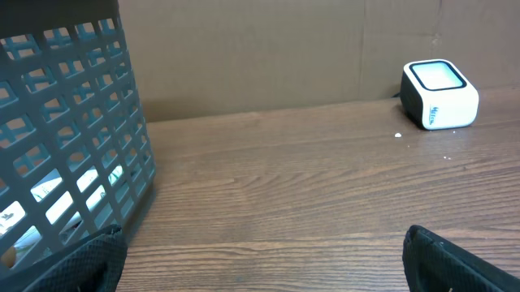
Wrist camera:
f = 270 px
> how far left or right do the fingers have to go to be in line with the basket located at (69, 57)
6.4 inches to the left
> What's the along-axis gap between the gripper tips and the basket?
6.3 inches
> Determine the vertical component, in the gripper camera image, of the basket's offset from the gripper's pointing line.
1.7 inches up
